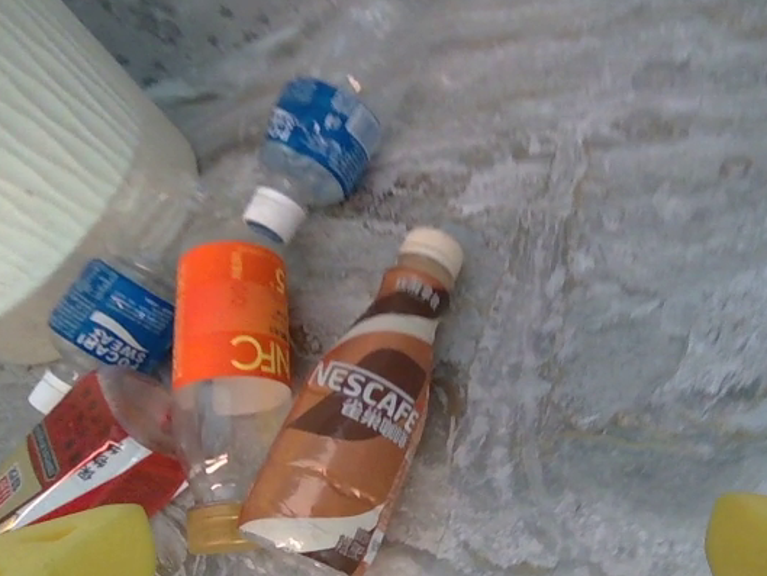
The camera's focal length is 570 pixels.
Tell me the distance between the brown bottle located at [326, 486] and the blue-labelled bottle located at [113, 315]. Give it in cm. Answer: around 17.5 centimeters
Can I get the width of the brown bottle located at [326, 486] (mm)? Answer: around 52 millimeters
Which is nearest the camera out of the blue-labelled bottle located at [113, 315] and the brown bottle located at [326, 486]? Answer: the brown bottle
